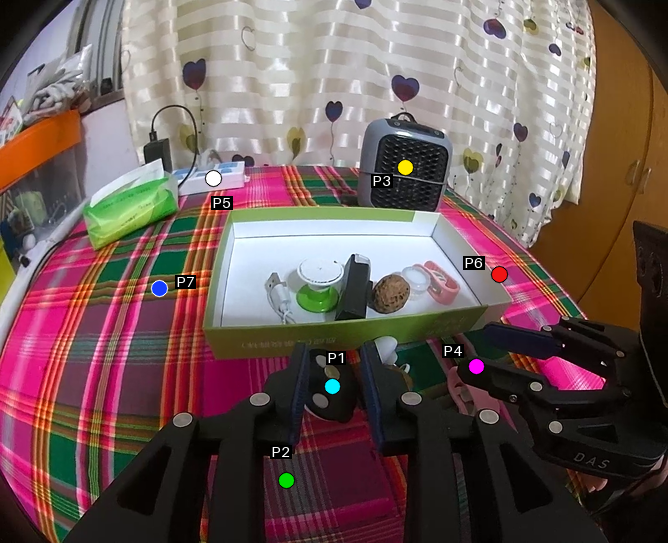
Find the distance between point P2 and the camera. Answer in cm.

I'd estimate 10.5 centimeters.

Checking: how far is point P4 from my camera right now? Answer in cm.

Around 12.1 centimeters.

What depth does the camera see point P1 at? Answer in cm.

About 13.5 centimeters.

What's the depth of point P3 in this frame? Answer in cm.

I'd say 28.3 centimeters.

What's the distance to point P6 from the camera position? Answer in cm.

Somewhere near 27.4 centimeters.

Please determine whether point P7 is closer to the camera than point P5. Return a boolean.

true

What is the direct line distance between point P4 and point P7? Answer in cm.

Somewhere around 24.9 centimeters.

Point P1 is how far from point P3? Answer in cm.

It's about 26.3 centimeters.

